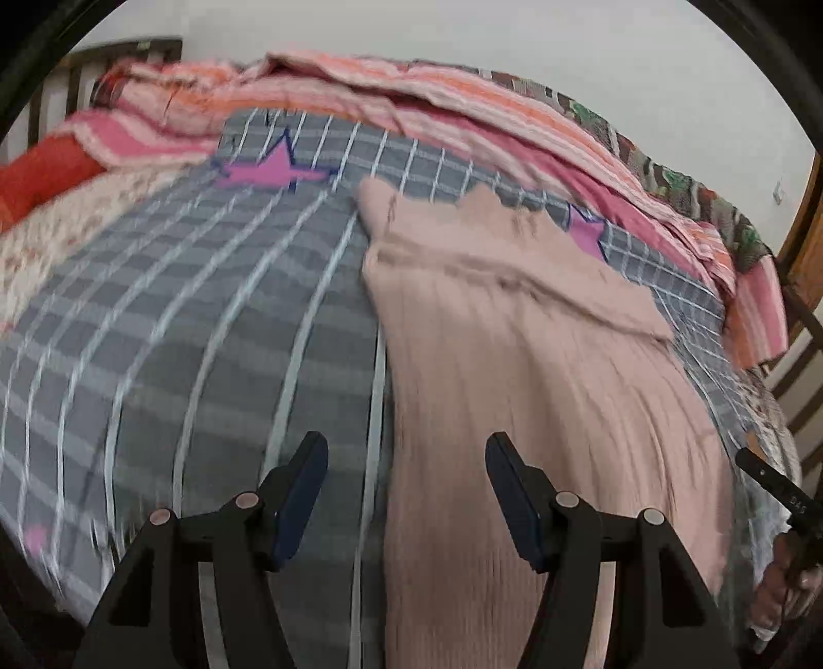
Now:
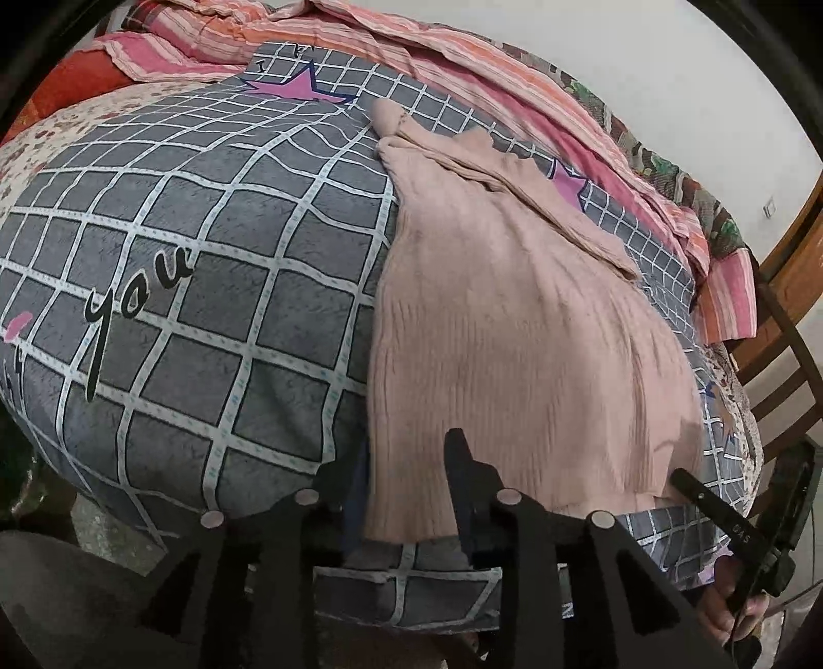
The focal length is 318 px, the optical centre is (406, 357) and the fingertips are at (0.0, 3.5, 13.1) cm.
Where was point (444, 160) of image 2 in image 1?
[447, 262]
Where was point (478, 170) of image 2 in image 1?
[488, 264]
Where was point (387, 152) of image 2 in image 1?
[375, 278]
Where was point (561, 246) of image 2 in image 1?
[587, 347]
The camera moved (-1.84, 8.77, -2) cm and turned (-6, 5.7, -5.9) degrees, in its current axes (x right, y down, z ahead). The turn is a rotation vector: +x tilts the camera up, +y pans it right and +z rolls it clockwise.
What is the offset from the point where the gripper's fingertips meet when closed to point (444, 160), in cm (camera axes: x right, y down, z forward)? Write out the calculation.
Match in image 1: (447, 262)
Lens distortion: too large to triangulate
Depth by eye ≈ 25.4 cm
Right of the camera ≈ 3.6 cm
Down from the camera ≈ -18.4 cm
Offset = (right, down, depth) - fingertips = (3.6, -18.4, 25.4) - (0.0, 3.5, 13.1) = (3.6, -21.9, 12.3) cm
Between the fingers? no
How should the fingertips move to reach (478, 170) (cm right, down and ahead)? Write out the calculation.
Match in image 1: (488, 264)
Lens distortion: too large to triangulate
Depth by eye ≈ 26.8 cm
Right of the camera ≈ 7.1 cm
Down from the camera ≈ -18.4 cm
Offset = (right, down, depth) - fingertips = (7.1, -18.4, 26.8) - (0.0, 3.5, 13.1) = (7.1, -21.9, 13.7) cm
Between the fingers? no
